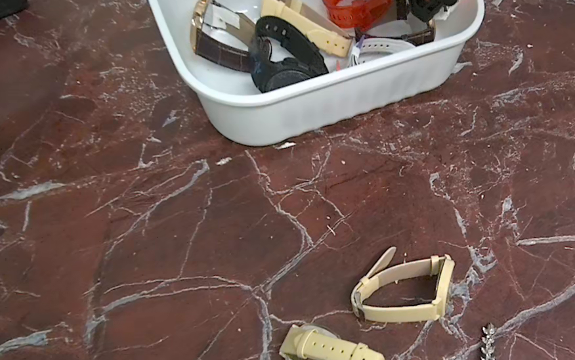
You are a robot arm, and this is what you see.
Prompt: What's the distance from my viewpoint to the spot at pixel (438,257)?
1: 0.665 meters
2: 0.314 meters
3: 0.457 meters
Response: 2

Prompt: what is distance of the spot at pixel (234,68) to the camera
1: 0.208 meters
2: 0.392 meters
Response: 2

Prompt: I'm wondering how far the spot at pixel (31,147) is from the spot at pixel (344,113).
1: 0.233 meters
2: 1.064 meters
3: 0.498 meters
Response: 1

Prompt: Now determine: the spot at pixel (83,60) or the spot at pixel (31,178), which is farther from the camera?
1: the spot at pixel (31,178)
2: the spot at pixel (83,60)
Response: 2

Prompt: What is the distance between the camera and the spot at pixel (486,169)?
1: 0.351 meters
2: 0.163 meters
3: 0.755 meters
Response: 1

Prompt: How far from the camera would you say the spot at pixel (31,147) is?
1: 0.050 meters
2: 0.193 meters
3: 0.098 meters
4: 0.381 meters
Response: 4

